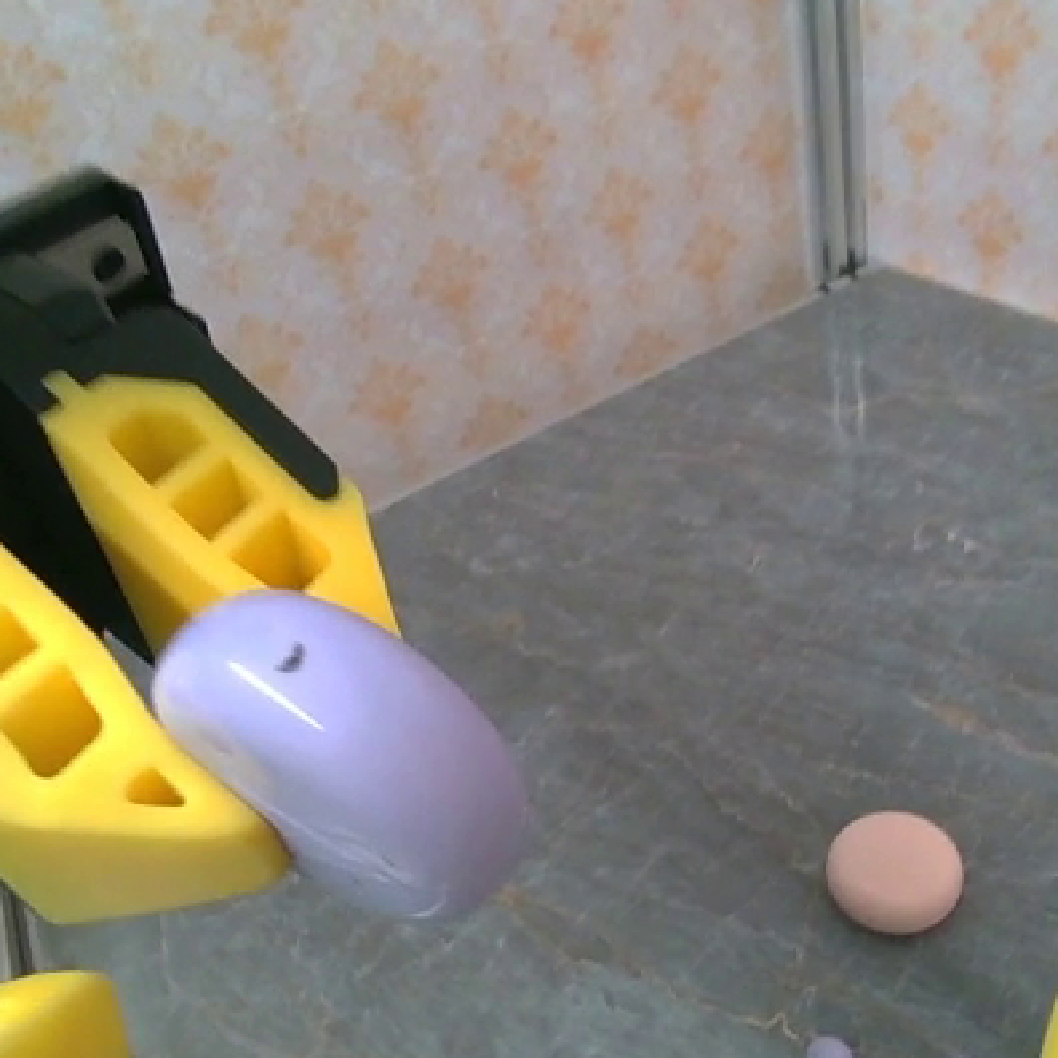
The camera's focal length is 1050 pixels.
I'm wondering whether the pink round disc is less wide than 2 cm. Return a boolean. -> false
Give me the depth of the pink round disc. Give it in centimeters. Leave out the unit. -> 38.4
